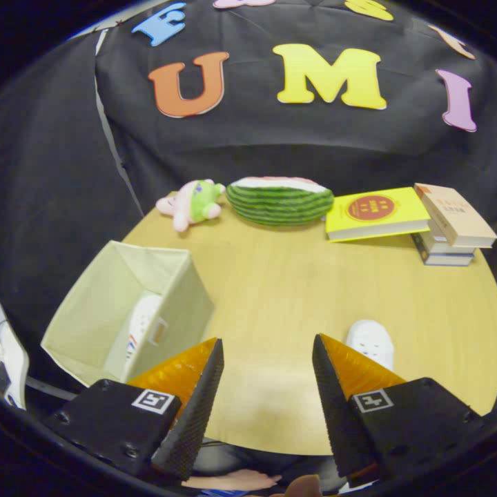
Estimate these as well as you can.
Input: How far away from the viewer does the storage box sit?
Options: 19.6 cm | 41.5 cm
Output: 41.5 cm
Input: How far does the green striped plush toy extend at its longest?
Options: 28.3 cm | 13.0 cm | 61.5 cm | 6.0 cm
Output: 28.3 cm
